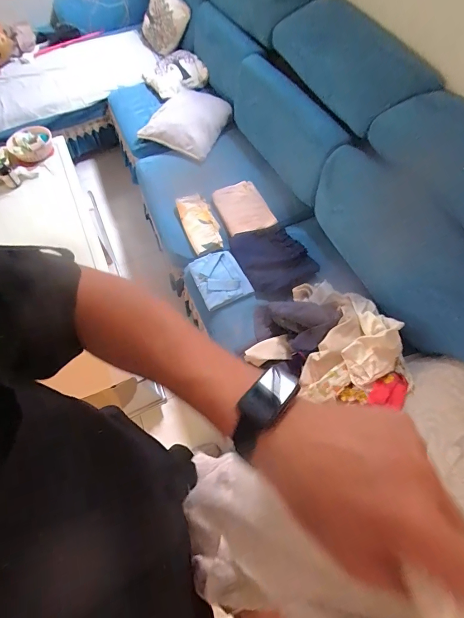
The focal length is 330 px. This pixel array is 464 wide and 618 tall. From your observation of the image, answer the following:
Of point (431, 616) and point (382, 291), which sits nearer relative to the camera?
point (431, 616)

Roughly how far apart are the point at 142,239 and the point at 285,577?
6.338ft

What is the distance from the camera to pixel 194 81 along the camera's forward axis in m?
1.990

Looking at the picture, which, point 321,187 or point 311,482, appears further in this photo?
point 321,187

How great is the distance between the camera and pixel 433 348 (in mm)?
1124

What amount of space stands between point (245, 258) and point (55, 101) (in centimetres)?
166.2

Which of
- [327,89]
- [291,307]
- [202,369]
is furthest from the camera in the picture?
[327,89]

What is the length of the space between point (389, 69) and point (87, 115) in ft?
5.835

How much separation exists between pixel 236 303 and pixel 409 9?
1.489 metres

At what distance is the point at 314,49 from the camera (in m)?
1.326

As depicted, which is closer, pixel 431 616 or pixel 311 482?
pixel 431 616

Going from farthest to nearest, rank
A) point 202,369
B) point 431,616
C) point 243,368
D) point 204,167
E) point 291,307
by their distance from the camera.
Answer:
point 204,167 > point 291,307 > point 243,368 > point 202,369 > point 431,616

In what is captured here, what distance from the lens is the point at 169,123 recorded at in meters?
1.614

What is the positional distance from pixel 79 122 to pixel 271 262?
171.3cm

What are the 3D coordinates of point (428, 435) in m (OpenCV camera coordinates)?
(0.497, 0.316, 0.907)

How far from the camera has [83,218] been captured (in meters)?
1.755

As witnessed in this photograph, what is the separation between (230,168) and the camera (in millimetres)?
1678

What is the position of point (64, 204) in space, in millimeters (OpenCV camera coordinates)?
(-883, -553, 1679)

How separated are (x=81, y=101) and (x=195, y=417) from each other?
1983 mm

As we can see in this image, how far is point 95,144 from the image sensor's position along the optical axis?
2.187 meters

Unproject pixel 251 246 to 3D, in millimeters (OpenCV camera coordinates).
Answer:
(80, -268, 1382)

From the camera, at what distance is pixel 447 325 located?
3.691 ft

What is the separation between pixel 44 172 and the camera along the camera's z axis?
5.174ft
